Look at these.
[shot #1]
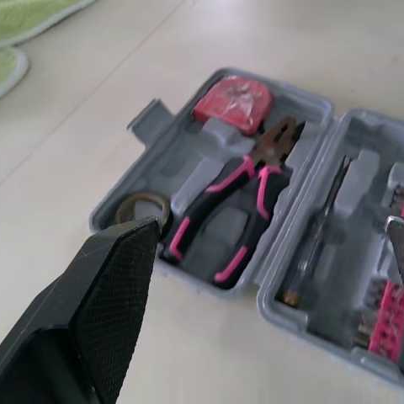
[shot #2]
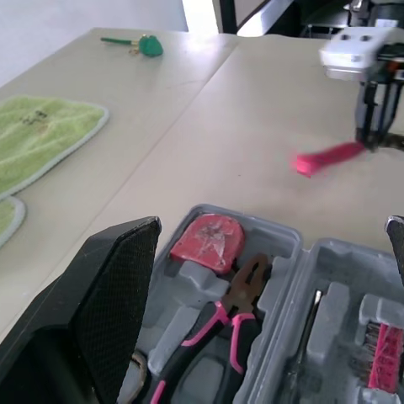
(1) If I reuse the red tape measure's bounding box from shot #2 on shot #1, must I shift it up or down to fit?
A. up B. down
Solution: A
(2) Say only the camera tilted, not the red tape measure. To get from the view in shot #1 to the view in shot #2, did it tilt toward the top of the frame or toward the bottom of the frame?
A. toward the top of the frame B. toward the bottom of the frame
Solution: A
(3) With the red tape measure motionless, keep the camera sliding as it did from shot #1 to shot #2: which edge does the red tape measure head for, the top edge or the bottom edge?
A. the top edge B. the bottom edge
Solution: B
